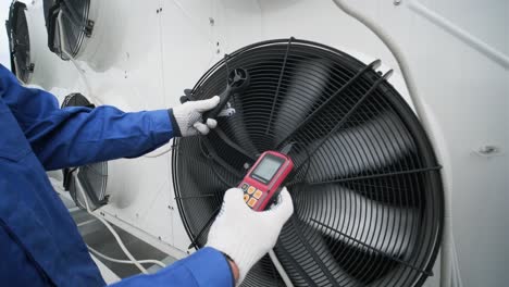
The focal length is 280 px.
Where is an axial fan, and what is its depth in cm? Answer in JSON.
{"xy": [86, 172], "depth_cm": 159.6}
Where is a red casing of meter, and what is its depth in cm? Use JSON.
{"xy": [265, 186], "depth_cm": 59.5}
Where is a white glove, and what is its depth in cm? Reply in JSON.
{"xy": [248, 228], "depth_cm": 57.7}
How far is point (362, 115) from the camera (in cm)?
59.3
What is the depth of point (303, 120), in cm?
64.0
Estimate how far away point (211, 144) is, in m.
0.778
